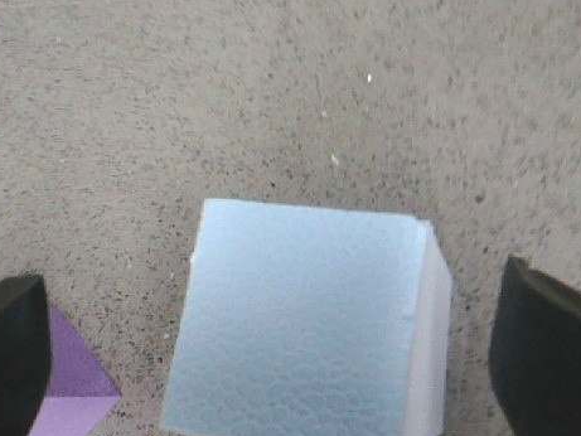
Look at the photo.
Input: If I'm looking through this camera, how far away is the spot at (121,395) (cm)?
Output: It's 29.0 cm away.
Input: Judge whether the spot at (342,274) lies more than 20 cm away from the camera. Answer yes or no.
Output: no
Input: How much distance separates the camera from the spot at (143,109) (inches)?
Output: The camera is 13.0 in from the spot at (143,109).
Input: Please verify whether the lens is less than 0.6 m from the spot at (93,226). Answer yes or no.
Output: yes
